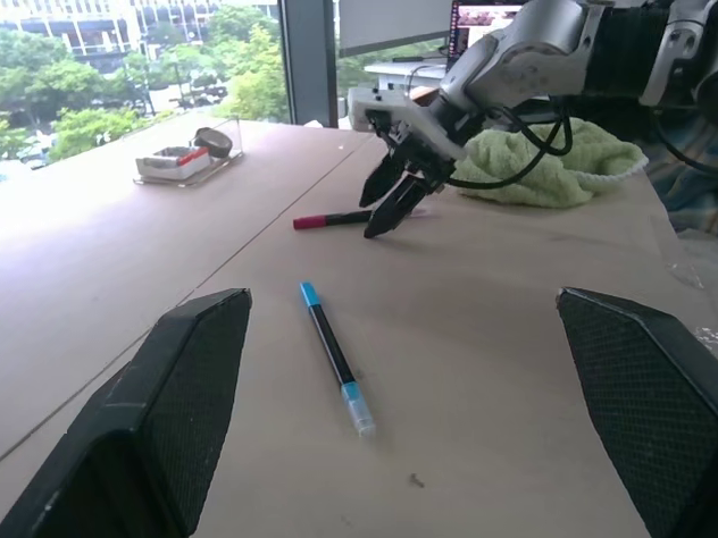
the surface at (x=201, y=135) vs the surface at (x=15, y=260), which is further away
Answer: The surface at (x=201, y=135).
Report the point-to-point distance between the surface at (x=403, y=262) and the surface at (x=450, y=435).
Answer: Roughly 170 mm.
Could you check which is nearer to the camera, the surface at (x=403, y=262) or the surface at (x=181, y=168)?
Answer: The surface at (x=403, y=262).
